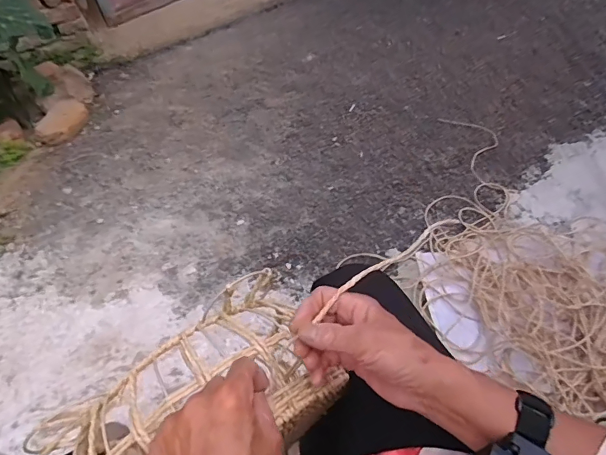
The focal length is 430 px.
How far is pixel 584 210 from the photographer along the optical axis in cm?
123.9

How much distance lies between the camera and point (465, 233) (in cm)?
111.8

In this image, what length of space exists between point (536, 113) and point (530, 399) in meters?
1.362

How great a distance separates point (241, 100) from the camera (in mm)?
1677

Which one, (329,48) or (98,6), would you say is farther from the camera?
(98,6)

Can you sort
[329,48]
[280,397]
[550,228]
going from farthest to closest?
[329,48], [550,228], [280,397]

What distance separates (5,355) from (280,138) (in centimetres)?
97.7

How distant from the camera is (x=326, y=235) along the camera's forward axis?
1.165 metres

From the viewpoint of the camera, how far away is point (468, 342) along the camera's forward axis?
913 mm

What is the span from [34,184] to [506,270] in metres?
1.465

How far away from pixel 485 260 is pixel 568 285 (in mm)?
178

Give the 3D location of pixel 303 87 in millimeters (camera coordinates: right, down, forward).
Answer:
(2, -561, 1689)

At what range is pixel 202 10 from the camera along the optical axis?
83.84 inches

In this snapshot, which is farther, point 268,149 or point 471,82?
point 471,82

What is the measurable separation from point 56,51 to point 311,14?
4.035 ft

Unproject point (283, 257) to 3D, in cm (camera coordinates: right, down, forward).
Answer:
(-5.0, 7.4, 113.2)

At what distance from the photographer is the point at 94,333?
106.5cm

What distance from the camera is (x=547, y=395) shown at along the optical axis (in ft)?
2.605

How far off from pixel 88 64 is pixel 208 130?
0.883 m

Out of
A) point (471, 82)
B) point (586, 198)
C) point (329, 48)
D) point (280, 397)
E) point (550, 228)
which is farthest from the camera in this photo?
point (329, 48)

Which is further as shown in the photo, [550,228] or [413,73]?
[413,73]

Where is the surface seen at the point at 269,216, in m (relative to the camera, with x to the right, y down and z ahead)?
(-0.095, -0.033, 1.247)

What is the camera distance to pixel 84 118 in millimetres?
1639
